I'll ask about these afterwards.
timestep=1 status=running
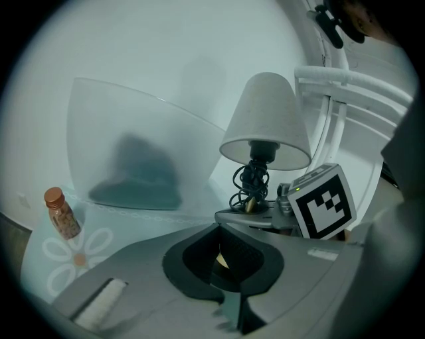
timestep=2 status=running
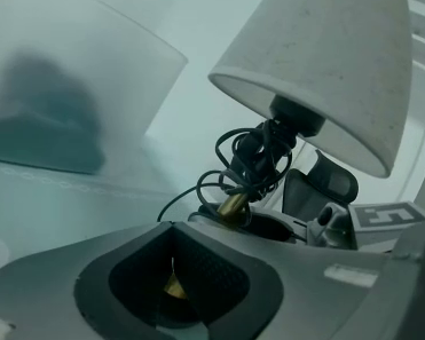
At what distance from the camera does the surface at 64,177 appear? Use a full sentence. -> The surface at 64,177 lies at roughly 19.6 cm from the camera.
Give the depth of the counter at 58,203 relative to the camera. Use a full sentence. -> The counter at 58,203 lies at roughly 16.6 cm from the camera.
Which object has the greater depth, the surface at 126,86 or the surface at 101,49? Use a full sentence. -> Of the surface at 126,86 and the surface at 101,49, the one sitting further away is the surface at 126,86.
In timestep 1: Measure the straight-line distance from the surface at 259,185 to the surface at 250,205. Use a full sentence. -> In the real scene, the surface at 259,185 and the surface at 250,205 are separated by 4.0 cm, point to point.
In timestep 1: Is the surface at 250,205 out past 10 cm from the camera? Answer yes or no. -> yes
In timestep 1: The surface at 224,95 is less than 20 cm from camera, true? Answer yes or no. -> no
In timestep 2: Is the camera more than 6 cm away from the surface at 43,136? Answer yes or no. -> yes
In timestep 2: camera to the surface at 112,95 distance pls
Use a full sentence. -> The distance from the camera to the surface at 112,95 is 18.2 cm.
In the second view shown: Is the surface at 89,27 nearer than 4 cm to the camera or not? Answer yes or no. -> no
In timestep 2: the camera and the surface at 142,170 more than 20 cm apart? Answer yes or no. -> yes
